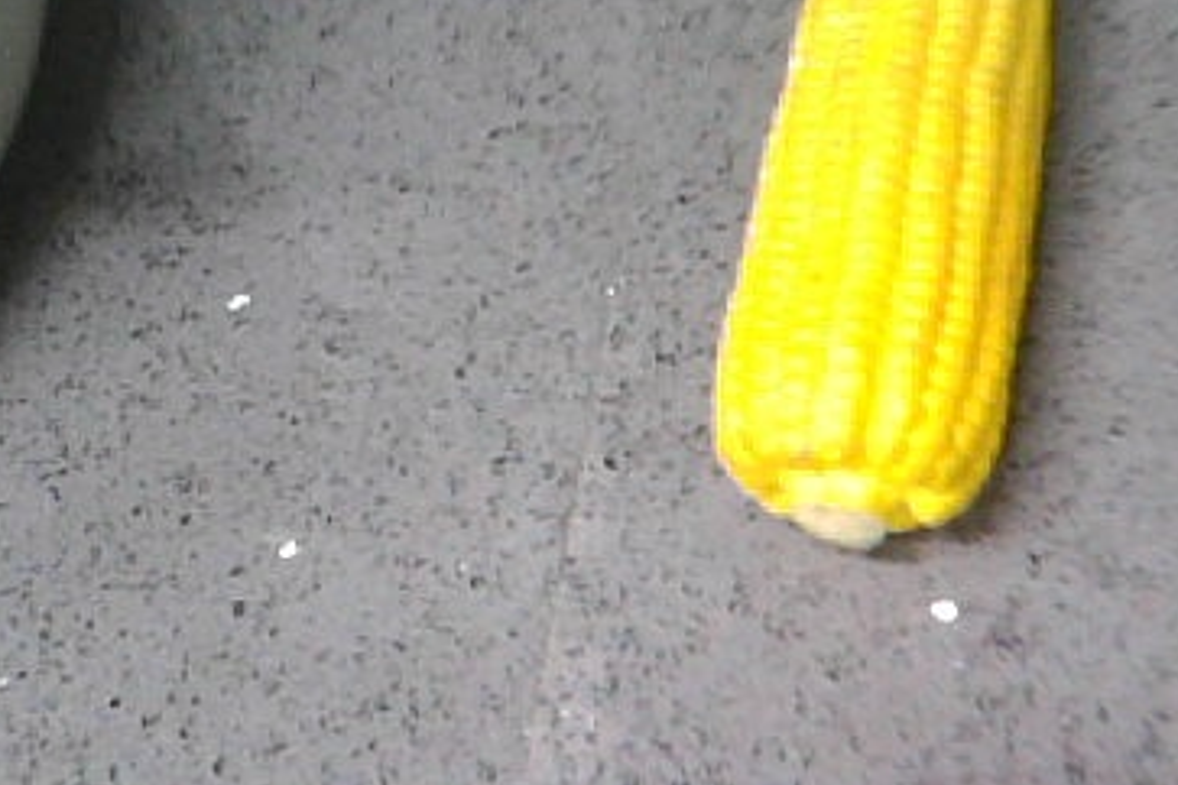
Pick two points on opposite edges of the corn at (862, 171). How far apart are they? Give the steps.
Physical size ≈ 5.1 cm
Edges: (763, 154), (1041, 204)
Size in pixels = √((1041 - 763)² + (204 - 154)²) = 282 px
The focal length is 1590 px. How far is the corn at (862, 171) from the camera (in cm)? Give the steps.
Depth = focal length × physical size / size in pixels = 1590 × 5.1 / 282 = 28.8 cm
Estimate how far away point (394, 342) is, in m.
0.327
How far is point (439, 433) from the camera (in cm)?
31.8
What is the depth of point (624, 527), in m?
0.306
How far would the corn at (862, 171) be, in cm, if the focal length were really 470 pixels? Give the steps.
Depth = focal length × physical size / size in pixels = 470 × 5.1 / 282 = 8.5 cm
